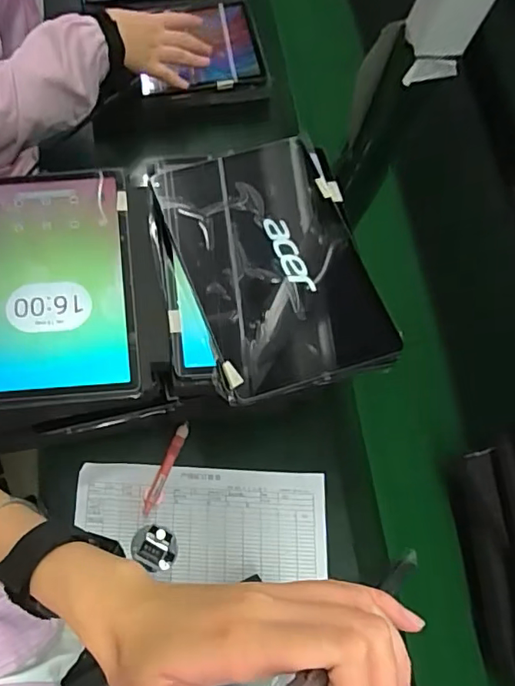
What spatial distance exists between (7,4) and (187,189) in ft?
1.80

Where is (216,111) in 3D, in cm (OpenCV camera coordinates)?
(-8.2, -33.2, 88.8)

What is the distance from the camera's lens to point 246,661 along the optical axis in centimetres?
18.0

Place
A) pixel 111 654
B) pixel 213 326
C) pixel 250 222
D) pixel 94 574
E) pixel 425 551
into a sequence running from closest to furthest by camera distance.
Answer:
pixel 111 654
pixel 94 574
pixel 213 326
pixel 250 222
pixel 425 551

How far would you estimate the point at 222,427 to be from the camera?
0.64m

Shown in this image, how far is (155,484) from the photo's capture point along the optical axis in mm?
593

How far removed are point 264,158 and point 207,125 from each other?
34.3cm

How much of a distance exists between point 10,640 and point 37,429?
241mm

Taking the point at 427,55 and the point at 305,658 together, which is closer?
the point at 305,658

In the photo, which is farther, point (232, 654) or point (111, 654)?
point (111, 654)

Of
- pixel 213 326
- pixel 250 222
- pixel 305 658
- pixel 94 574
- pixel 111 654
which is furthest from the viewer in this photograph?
pixel 250 222

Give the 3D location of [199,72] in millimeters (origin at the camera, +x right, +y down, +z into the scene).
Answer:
(-105, -378, 865)

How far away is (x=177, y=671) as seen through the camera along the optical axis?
183mm

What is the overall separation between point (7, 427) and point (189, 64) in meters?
0.61

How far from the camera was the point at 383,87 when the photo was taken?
564mm

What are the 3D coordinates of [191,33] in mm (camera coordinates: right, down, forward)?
(-116, -427, 858)

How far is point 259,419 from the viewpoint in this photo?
0.66m

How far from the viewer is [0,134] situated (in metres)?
0.73

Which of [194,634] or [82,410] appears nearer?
[194,634]

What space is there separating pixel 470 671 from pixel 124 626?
1.835ft

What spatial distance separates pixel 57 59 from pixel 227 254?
41.7 centimetres

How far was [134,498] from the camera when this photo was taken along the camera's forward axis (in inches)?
22.96

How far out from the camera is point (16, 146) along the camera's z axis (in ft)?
2.49
